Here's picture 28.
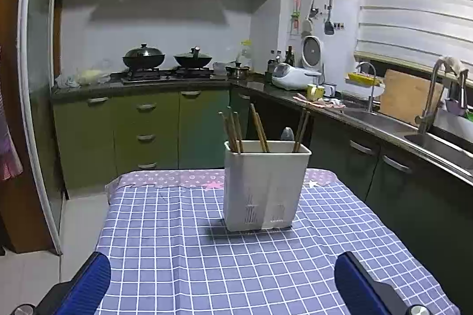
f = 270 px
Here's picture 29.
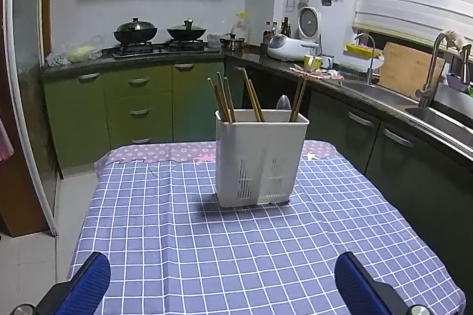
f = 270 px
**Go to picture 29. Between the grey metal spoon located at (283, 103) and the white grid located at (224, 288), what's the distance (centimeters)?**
32.0

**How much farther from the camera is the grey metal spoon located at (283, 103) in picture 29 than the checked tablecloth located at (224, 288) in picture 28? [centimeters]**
7.3

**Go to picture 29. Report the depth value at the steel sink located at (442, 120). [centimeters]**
91.5

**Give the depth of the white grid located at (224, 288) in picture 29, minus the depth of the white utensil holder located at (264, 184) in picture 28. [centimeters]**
-13.1

